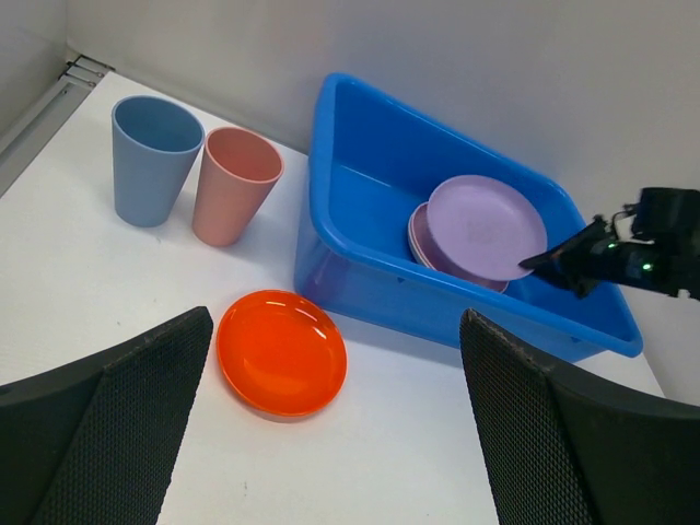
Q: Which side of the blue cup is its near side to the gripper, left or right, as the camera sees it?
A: right
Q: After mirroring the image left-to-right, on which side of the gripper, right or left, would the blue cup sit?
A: right
